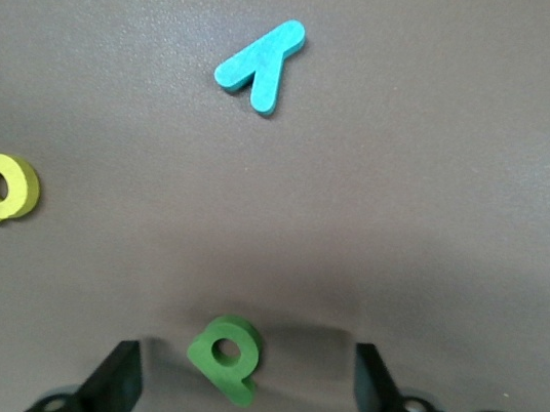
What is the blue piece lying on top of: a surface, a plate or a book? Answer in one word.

Surface

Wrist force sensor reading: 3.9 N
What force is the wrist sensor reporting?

3.9 N

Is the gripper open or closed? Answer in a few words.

It is open.

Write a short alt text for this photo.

Colourful letter-like pieces are scattered on a plain greyish-brown surface, with two dark gripper fingers at the bottom edge.

pixel 345,363 or pixel 88,389 nearer to camera
Answer in a sentence.

Comparing how far pixel 345,363 and pixel 88,389 are from the camera, the nearer is pixel 88,389.

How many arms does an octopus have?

Eight arms

